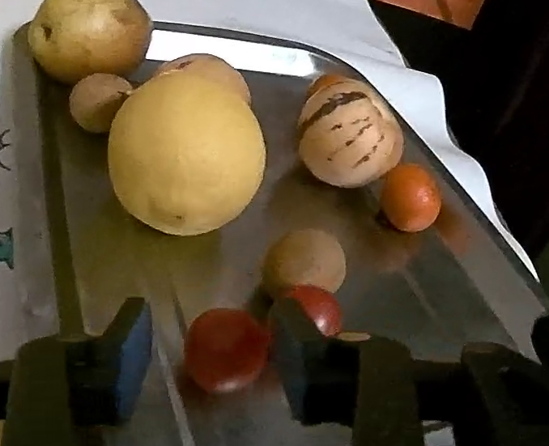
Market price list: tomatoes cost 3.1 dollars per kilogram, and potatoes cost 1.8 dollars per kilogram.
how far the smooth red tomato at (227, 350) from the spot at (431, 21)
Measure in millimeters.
902 mm
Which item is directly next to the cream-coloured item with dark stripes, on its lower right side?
A small round orange item
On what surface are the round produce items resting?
A shiny metal tray
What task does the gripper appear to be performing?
It appears to be reaching for one of the round red items.
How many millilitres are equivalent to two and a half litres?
2500 millilitres
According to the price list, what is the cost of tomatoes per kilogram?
3.1 dollars
